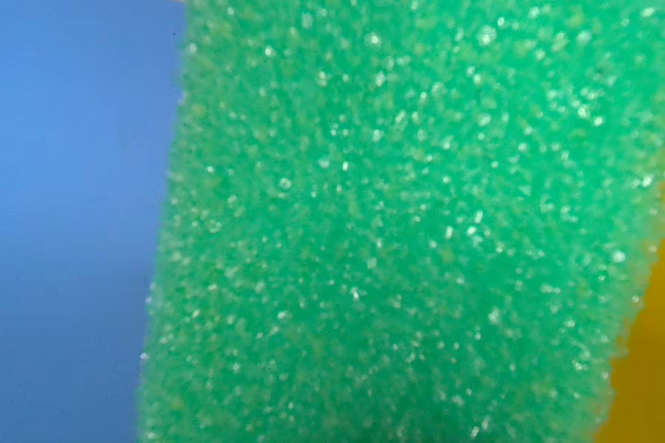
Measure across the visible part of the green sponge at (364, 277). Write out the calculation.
Actual size ≈ 6.3 cm
Edges: (160, 230), (625, 339)
Size in the image = √((625 - 160)² + (339 - 230)²) = 478 px
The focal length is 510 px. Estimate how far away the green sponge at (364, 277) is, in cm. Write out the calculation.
Depth = focal length · actual size / size in the image = 510 · 6.3 / 478 = 6.7 cm
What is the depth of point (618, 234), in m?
0.065
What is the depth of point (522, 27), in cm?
5.9
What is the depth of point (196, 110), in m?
0.061
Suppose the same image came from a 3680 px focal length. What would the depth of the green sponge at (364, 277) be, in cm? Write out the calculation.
Depth = focal length · actual size / size in the image = 3680 · 6.3 / 478 = 48.5 cm
